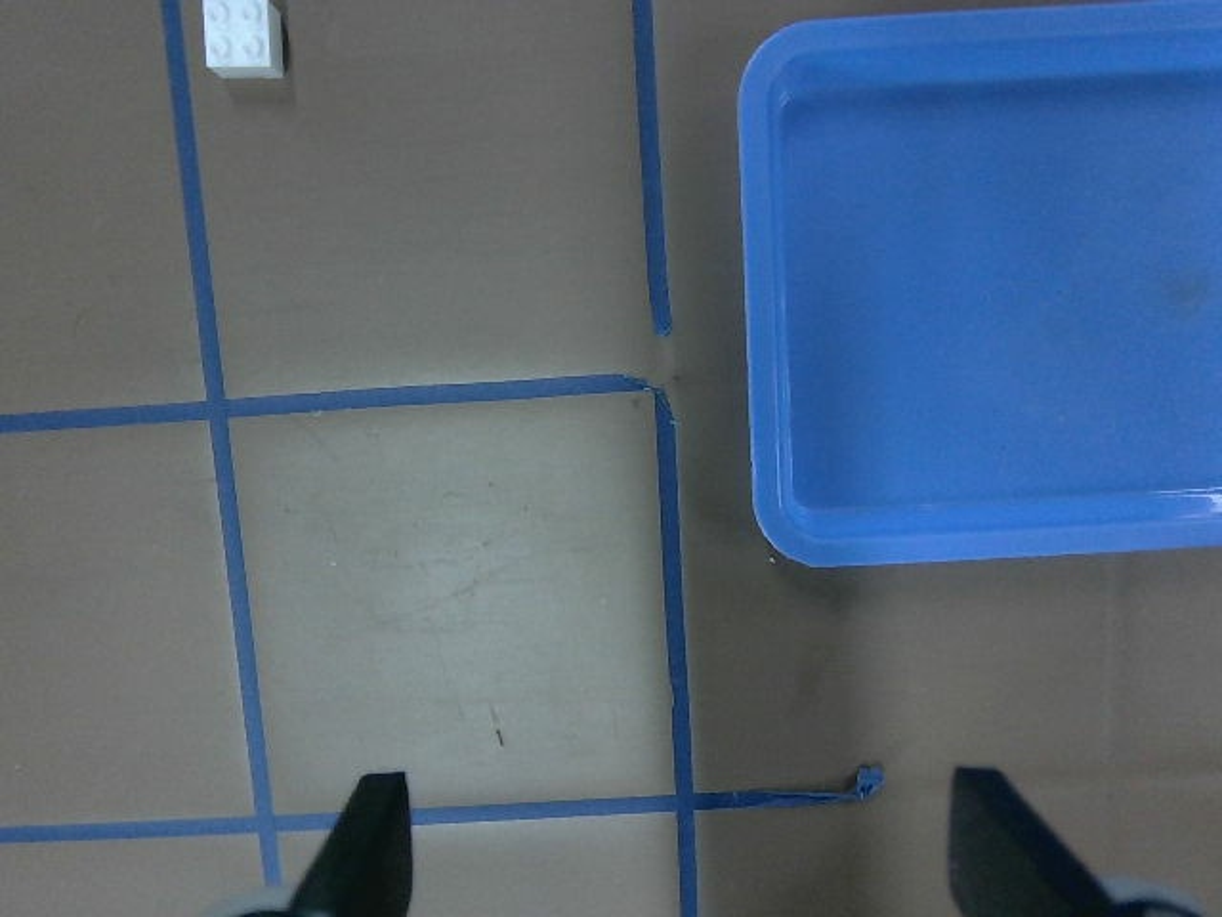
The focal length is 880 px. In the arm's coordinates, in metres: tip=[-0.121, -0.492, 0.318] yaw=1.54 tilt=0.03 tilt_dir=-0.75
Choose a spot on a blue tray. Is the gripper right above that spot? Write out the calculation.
Blue tray: at (982, 191)
Spot straight below the gripper: (649, 491)
Offset right in the image ≈ 0.173 m
Offset up in the image ≈ 0.158 m
Image right, in the arm's axes = (cos(yaw), sin(yaw)) = (cos(1.54), sin(1.54)) = (0.031, 1.000)
Image up, in the arm's axes = (-sin(yaw), cos(yaw)) = (-1.000, 0.031)
Move = offset right × image right + offset up × image up = 0.173 × (0.031, 1.000) + 0.158 × (-1.000, 0.031) = (-0.153, 0.178) m
Goal = tip + move = (-0.121, -0.492) + (-0.153, 0.178) = (-0.274, -0.314) m
Distance to move = √((-0.153)² + 0.178²) = 0.235 m
Lined up (within 0.02 m)? 0.235 ≥ 0.02, so no
